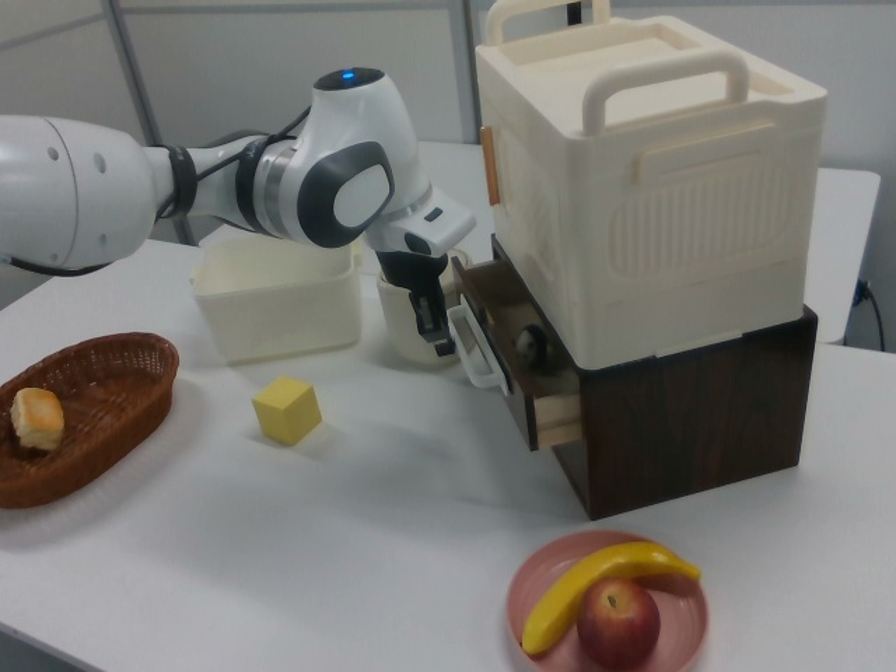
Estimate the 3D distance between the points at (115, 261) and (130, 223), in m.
0.038
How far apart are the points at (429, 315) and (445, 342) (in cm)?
8.0
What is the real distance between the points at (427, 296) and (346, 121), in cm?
22.5
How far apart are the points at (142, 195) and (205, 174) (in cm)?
18.7
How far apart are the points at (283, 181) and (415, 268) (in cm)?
19.2
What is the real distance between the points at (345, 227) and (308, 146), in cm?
8.0
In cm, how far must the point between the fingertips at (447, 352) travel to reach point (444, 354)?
1.4
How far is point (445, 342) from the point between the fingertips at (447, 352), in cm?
3.0
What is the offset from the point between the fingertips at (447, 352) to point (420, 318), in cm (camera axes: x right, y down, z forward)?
-3.0, -3.9, -5.6
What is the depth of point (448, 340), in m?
1.009
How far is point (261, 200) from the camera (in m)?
0.786
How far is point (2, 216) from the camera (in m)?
0.544
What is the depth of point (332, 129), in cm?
77.3
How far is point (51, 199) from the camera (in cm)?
56.3
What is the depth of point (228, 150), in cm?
81.5
